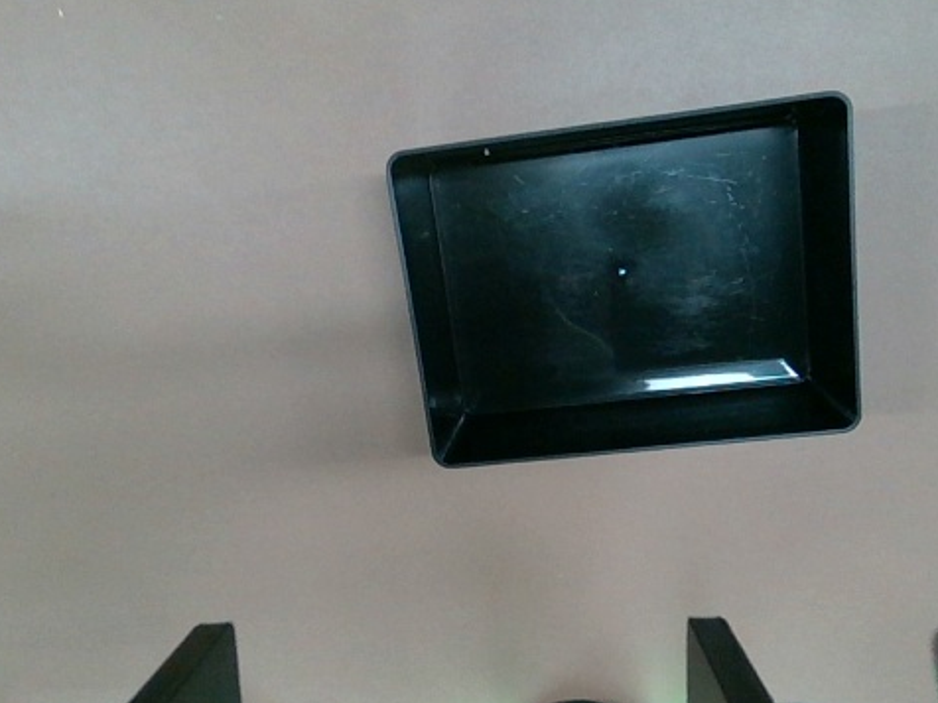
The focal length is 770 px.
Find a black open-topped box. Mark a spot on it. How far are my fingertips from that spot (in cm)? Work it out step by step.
Where the fingertips would meet: at (463, 631), depth ≈ 16.4 cm
Black open-topped box: at (633, 282), depth ≈ 64.8 cm
Ahead = object depth − fingertip depth = 64.8 − 16.4 = 48.4 cm
Right of the fingertips ≈ 11.3 cm
Down from the fingertips ≈ -12.0 cm
Total distance = √(ahead² + right² + down²) = √(48.4² + 11.3² + (-12.0)²) = 51.1 cm
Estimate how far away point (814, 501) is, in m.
0.675
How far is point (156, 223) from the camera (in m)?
0.674
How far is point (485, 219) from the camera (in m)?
0.647
